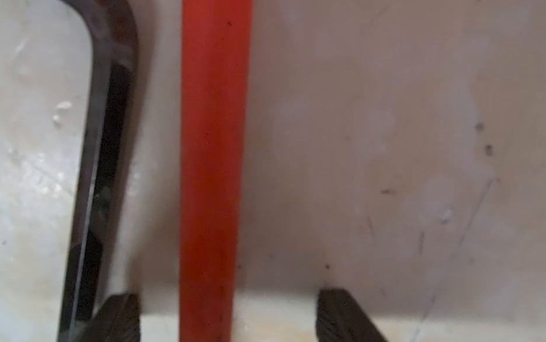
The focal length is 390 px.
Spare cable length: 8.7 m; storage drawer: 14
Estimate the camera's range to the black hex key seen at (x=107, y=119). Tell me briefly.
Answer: Somewhere near 3.2 inches.
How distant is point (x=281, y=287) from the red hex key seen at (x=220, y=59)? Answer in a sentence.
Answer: I'd say 2.3 inches.
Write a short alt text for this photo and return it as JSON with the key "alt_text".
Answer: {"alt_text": "Close-up of a red bar and a bent, shiny dark metal bar on a scuffed pale surface"}
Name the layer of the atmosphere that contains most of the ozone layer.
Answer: The stratosphere
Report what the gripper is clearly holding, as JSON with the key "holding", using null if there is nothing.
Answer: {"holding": null}
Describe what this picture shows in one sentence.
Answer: A straight red bar and a bent, shiny dark metal bar lie on a marked, pale surface, with two dark gripper tips at the bottom edge.
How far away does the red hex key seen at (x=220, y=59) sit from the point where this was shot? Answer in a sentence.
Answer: Its depth is about 2.8 inches.
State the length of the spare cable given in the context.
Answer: 8.7 m
